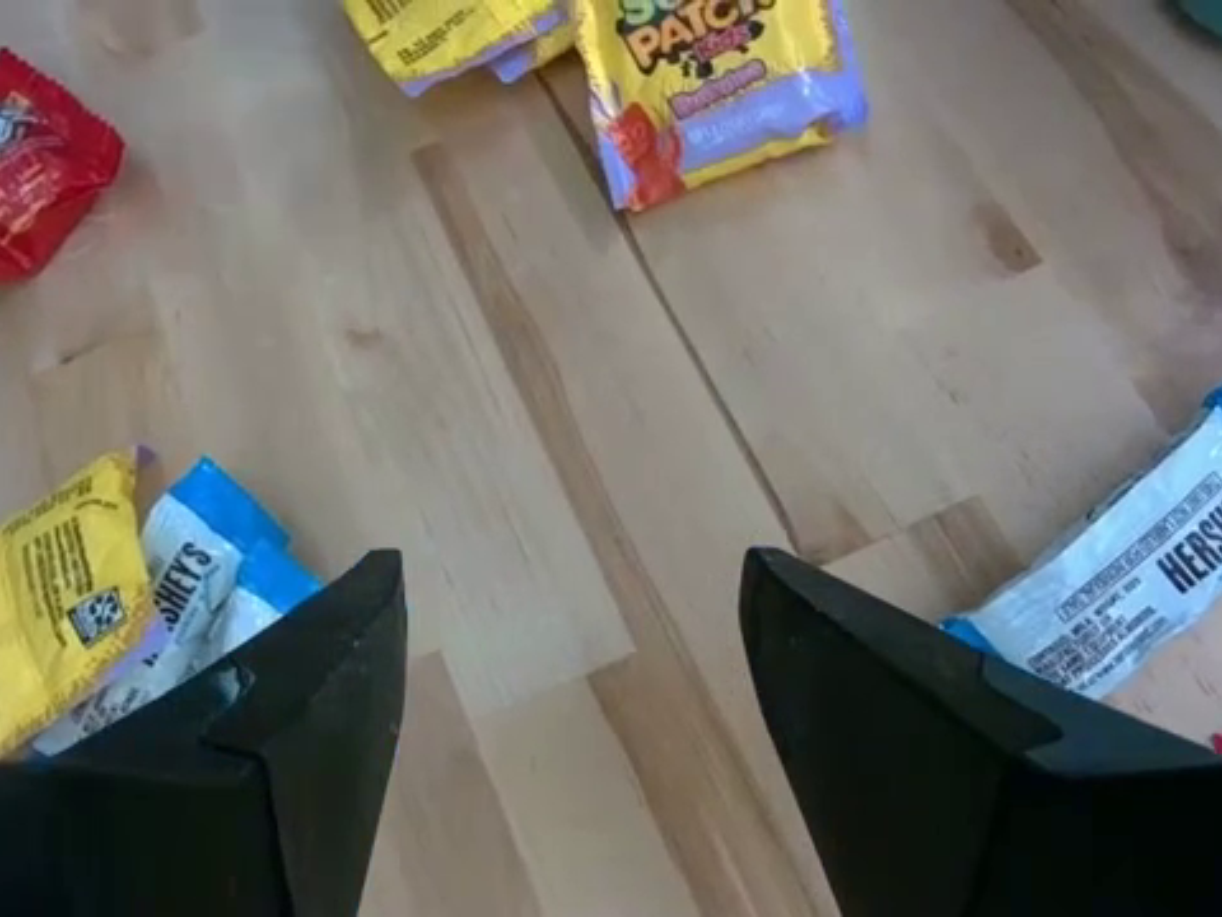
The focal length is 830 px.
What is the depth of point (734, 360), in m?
0.210
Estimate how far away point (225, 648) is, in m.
0.188
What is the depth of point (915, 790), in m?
0.072
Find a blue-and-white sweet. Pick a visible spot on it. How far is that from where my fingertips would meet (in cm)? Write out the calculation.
Where the fingertips would meet: pixel (599, 595), depth: about 10.9 cm
Blue-and-white sweet: pixel (1159, 546), depth: about 16.8 cm
Forward = object depth - fingertip depth = 16.8 - 10.9 = 5.9 cm
Right of the fingertips: about 12.1 cm
Down from the fingertips: about 0.1 cm
Total distance = sqrt(forward^2 + right^2 + down^2) = sqrt(5.9^2 + 12.1^2 + 0.1^2) = 13.5 cm
